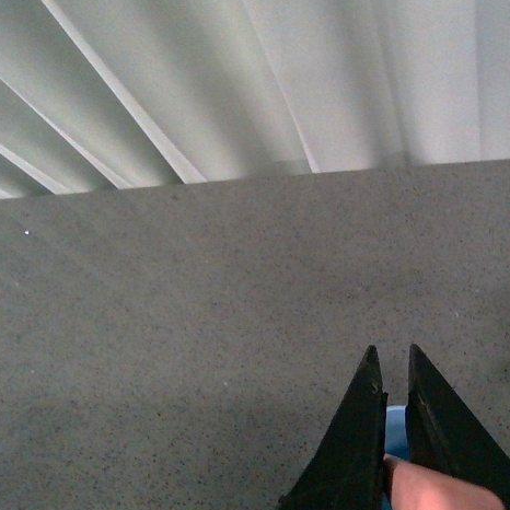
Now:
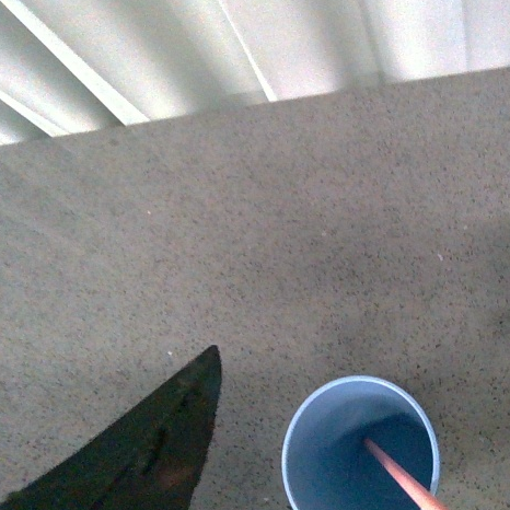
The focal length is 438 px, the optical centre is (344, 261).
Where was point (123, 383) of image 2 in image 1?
[183, 407]
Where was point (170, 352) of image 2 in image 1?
[225, 383]
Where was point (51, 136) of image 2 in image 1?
[119, 188]
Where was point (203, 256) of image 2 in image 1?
[254, 302]
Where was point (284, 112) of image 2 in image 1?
[325, 183]
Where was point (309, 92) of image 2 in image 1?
[347, 167]
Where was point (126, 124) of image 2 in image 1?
[186, 183]
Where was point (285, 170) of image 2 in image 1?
[326, 232]
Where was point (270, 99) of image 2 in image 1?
[314, 170]
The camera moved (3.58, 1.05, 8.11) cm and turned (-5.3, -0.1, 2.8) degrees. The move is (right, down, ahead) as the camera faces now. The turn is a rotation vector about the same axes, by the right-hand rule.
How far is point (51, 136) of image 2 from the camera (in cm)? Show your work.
Match in image 1: (119, 188)
Lens distortion: small
With the camera's turn undone = (119, 188) rotated by (5.3, 0.1, -2.8) degrees = (111, 157)
Disparity in x = 111 - 51 = 60 px
Pixels from centre = 111 - 344 = -233 px
Depth = (focal length * move right - pixels from centre * move ahead) / disparity = (438 * 3.58 - (-233) * 8.11) / 60 = (1568.04 - (-1889.63)) / 60 = 3457.67 / 60 = 57.6 cm
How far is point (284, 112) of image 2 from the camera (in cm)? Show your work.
Match in image 1: (325, 183)
Lens distortion: small
With the camera's turn undone = (325, 183) rotated by (5.3, 0.1, -2.8) degrees = (321, 141)
Disparity in x = 321 - 284 = 37 px
Pixels from centre = 321 - 344 = -23 px
Depth = (focal length * move right - pixels from centre * move ahead) / disparity = (438 * 3.58 - (-23) * 8.11) / 37 = (1568.04 - (-186.53)) / 37 = 1754.57 / 37 = 47.4 cm
